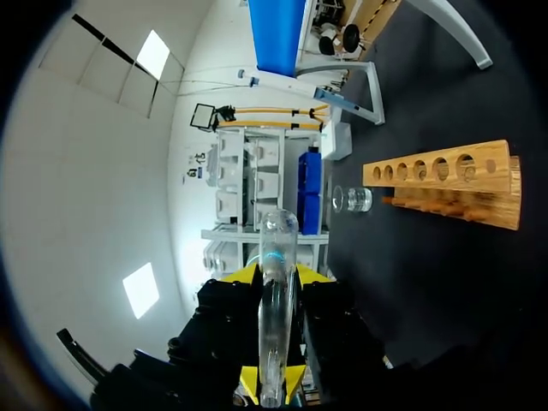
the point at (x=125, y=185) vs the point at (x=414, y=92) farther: the point at (x=125, y=185)
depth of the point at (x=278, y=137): 2.14m
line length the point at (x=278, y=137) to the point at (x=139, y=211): 1.99m
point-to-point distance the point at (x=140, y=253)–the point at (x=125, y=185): 0.88m
